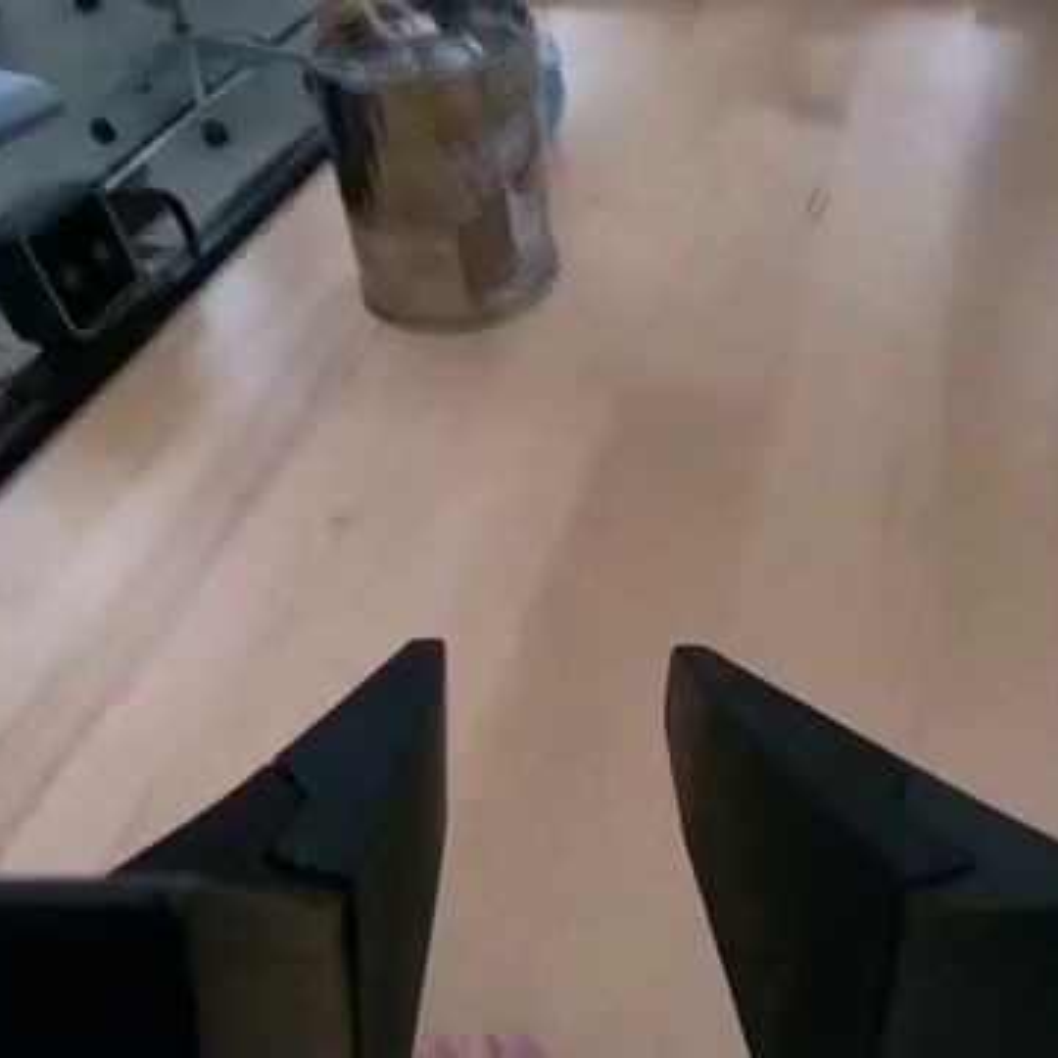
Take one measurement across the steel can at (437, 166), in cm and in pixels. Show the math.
Actual size ≈ 7.1 cm
Opposite edges: (333, 166), (548, 166)
Apparent size = 548 − 333 = 215 px
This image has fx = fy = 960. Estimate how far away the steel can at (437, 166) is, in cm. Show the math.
Depth = focal length × actual size / apparent size = 960 × 7.1 / 215 = 31.7 cm
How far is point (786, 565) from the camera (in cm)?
24.5
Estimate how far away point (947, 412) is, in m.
0.278
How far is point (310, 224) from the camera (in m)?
0.416
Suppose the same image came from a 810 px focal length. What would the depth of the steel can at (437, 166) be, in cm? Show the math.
Depth = focal length × actual size / apparent size = 810 × 7.1 / 215 = 26.7 cm
